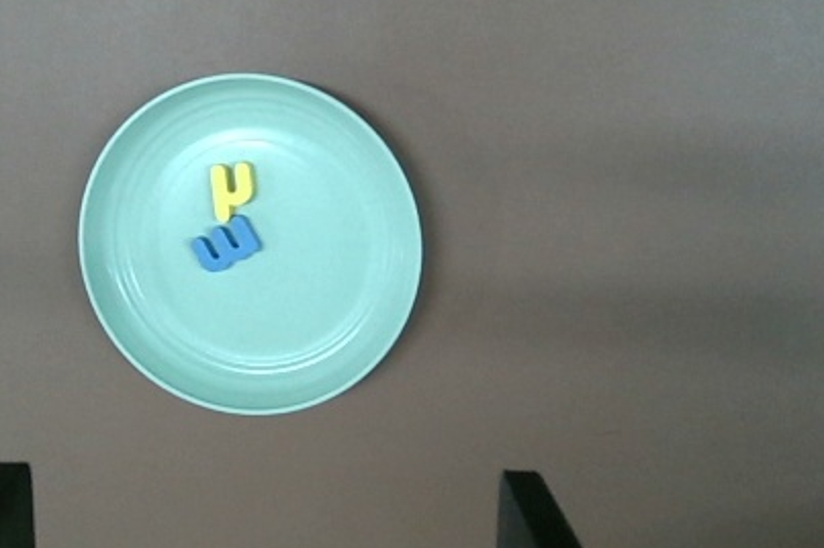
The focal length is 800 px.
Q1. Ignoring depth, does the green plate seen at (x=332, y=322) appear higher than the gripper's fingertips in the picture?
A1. yes

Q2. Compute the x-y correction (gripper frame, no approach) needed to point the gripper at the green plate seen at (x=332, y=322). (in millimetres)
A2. right 19 and down 32

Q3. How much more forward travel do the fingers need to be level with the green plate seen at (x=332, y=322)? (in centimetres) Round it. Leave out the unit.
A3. 31

